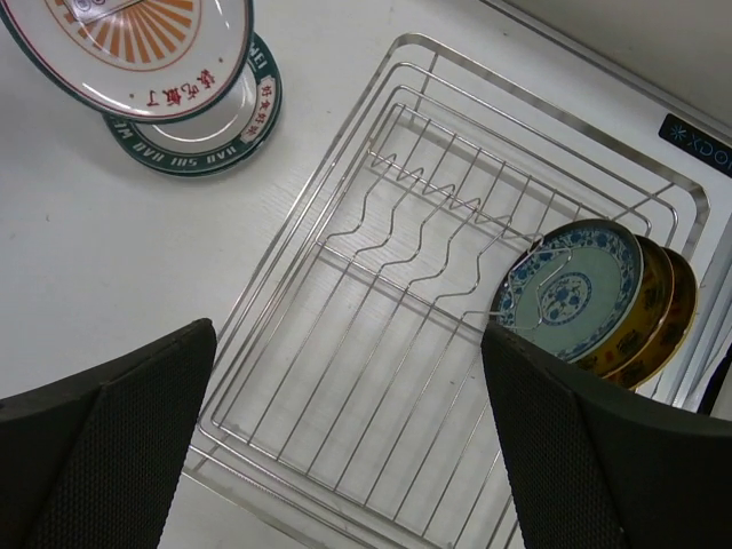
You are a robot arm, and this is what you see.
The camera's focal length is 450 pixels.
Would a gripper entering from the right border of the photo reach the blue-patterned plate at pixel x=567, y=292 sooner than one entering from the left border? Yes
If a curtain were drawn across the photo starting from the left edge, would the blue-patterned plate at pixel x=567, y=292 be hidden before the centre is? No
